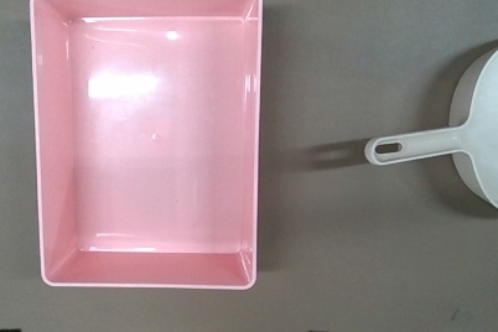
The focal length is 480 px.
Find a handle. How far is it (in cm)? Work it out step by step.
Pixel: (431, 143)
Edge pixels: (366, 153), (460, 139)
Apparent size = √((460 - 366)² + (153 - 139)²) = 95 px
True size ≈ 12.2 cm
Depth = focal length × true size / apparent size = 480 × 12.2 / 95 = 61.6 cm
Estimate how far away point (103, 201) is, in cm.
62.5
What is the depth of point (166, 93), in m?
0.60
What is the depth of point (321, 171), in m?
0.61
